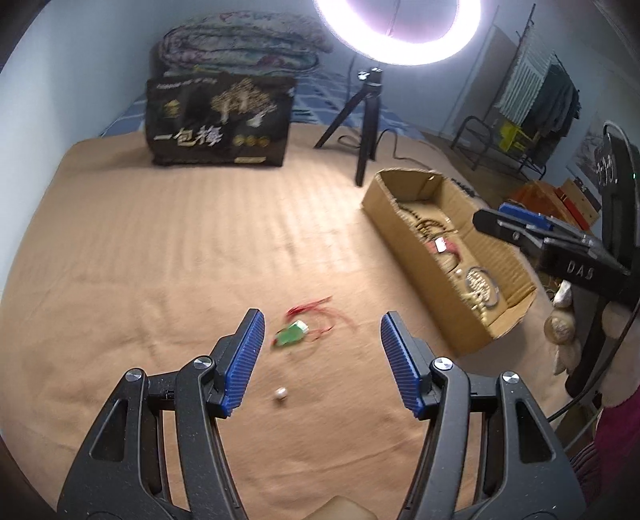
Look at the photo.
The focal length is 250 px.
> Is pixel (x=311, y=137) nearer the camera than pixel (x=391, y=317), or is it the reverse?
pixel (x=391, y=317)
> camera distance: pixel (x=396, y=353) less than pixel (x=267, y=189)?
yes
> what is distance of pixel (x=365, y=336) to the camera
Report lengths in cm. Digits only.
23.0
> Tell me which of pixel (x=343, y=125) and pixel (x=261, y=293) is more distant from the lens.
pixel (x=343, y=125)
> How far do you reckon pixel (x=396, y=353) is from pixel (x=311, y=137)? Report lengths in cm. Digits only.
48.1
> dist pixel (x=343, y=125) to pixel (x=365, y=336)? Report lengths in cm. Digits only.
55.7
